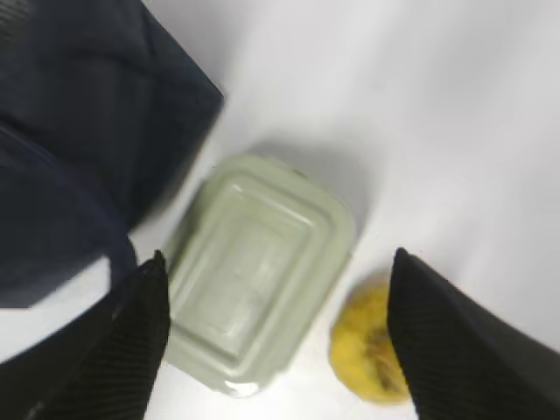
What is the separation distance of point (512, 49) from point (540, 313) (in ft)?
0.569

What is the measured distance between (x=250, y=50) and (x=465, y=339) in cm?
27.7

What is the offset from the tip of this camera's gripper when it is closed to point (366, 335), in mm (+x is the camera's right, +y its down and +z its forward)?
(48, 53, 118)

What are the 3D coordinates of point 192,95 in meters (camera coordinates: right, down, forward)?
(-0.064, -0.070, 0.308)

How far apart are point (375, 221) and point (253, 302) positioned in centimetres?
10.4

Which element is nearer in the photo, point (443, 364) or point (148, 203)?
point (443, 364)

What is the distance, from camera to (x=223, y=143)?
1.043ft

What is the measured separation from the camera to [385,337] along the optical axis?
232mm

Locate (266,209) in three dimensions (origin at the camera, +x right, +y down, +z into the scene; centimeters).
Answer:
(-0.9, 0.9, 25.0)

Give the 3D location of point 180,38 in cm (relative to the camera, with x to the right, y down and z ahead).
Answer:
(-7.6, -11.7, 32.6)

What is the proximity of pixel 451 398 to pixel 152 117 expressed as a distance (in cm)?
25.3

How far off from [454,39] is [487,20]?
0.024 m

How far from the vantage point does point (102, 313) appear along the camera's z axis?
87mm

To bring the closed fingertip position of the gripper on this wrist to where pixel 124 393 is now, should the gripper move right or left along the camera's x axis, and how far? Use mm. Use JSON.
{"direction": "left", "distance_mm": 32}

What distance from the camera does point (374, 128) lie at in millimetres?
299

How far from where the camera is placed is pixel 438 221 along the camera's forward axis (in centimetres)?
29.0

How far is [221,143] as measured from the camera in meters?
0.318

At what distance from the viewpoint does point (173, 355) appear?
0.261 meters

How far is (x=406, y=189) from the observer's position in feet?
0.966

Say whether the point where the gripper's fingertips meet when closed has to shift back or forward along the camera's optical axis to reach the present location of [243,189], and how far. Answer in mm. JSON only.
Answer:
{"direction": "forward", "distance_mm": 131}

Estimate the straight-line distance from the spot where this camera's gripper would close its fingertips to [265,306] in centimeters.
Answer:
13.5

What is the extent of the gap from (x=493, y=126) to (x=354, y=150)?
9.1cm

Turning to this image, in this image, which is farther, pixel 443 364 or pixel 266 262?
pixel 266 262

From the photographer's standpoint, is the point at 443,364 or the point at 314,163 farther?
the point at 314,163

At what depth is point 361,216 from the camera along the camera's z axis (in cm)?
29.9
